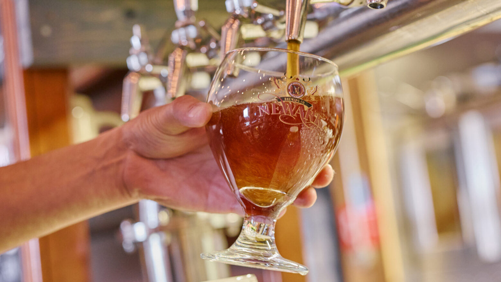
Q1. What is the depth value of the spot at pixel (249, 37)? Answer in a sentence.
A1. The spot at pixel (249, 37) has a depth from the camera of 57.7 cm.

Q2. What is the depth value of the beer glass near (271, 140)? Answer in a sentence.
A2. The beer glass near (271, 140) has a depth from the camera of 47.6 cm.

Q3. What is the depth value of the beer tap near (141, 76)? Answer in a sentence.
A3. The beer tap near (141, 76) has a depth from the camera of 73.7 cm.

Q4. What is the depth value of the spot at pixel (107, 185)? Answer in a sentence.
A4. The spot at pixel (107, 185) has a depth from the camera of 67.0 cm.

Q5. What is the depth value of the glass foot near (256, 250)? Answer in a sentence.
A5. The glass foot near (256, 250) has a depth from the camera of 48.8 cm.

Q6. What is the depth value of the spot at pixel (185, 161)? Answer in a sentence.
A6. The spot at pixel (185, 161) has a depth from the camera of 65.1 cm.

